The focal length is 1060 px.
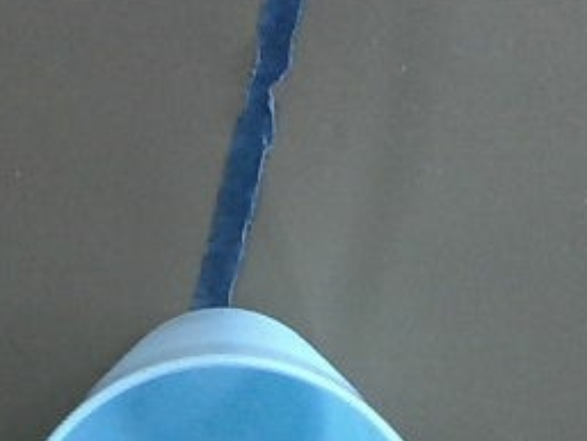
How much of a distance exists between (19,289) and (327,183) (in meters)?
0.081

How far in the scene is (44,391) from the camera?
10.49 inches

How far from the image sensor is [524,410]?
27.4 cm

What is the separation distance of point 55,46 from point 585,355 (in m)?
0.150

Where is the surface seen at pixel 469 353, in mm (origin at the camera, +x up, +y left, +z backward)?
(-32, -42, -271)

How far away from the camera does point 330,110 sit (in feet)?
0.855

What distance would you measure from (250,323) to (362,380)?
1.74 inches

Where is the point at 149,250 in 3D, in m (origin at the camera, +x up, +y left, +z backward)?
(-0.007, 0.036, -0.263)

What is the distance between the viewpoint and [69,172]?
25.9 centimetres

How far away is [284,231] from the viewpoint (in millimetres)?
264

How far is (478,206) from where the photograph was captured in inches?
10.49

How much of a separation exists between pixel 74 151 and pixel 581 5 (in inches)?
5.06

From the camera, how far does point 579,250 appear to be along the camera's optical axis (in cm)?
26.9

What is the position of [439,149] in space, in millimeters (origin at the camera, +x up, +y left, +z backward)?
(18, -35, -264)

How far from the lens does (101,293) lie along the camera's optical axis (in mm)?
264

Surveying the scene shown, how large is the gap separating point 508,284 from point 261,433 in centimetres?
7.0

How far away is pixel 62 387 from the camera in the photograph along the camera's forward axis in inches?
10.51
